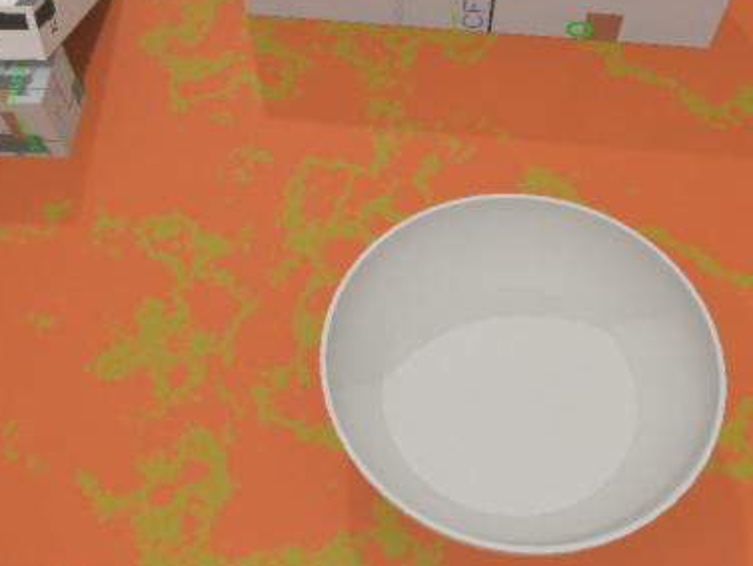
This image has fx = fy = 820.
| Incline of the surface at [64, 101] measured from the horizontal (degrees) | 90 |
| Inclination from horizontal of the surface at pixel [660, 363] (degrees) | 47 |
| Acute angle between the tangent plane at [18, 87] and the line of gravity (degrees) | 90 |
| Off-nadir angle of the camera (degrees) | 33 |
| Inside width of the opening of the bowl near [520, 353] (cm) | 13.3 |
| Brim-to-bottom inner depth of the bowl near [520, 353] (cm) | 3.2 |
